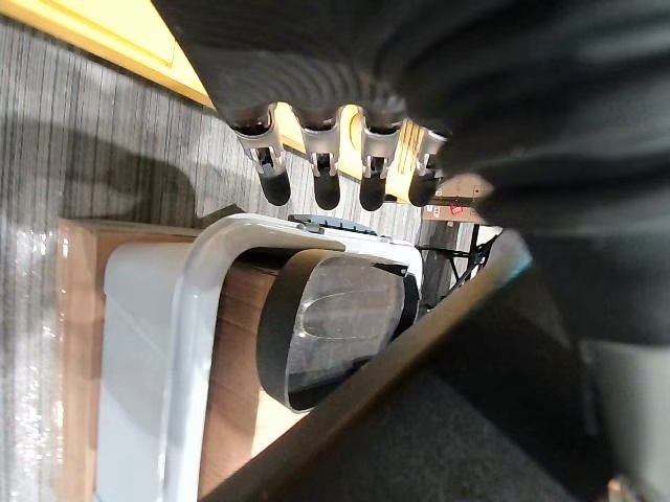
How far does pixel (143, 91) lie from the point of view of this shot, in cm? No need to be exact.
58
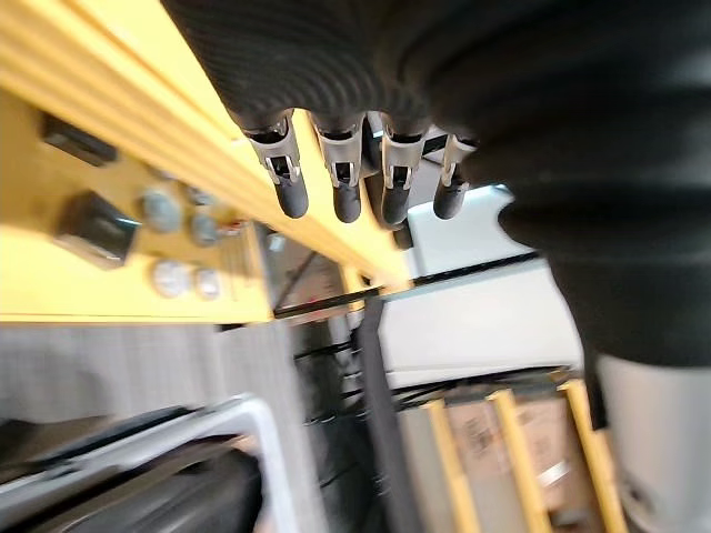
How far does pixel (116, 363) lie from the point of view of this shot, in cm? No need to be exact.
80
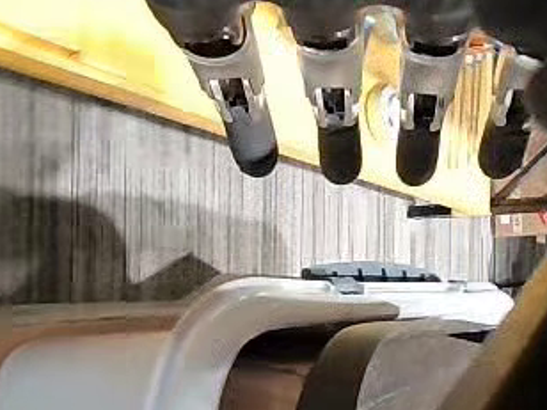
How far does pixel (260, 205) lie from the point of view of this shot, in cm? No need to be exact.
87
